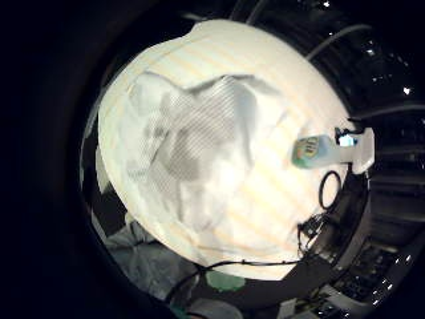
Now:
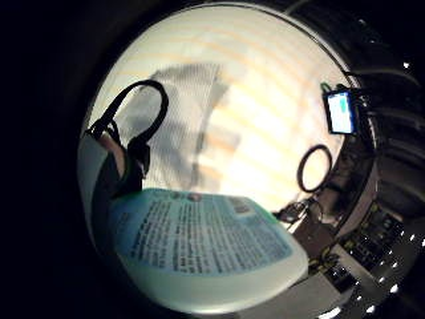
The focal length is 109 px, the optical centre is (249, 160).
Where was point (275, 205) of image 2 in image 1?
[301, 217]
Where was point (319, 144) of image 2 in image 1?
[333, 170]
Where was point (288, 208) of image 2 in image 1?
[310, 220]
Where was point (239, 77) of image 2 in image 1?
[293, 111]
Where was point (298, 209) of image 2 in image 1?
[317, 223]
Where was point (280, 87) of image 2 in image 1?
[314, 125]
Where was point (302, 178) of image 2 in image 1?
[321, 195]
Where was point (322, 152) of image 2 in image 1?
[334, 177]
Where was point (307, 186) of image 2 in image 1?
[324, 203]
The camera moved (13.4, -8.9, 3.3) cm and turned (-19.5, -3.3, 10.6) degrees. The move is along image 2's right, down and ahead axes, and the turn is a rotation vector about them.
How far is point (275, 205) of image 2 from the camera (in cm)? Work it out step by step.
In image 1: (301, 217)
Lens distortion: too large to triangulate
Estimated depth ≈ 29.5 cm
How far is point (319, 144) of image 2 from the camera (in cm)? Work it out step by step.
In image 1: (333, 170)
Lens distortion: too large to triangulate
Estimated depth ≈ 27.5 cm
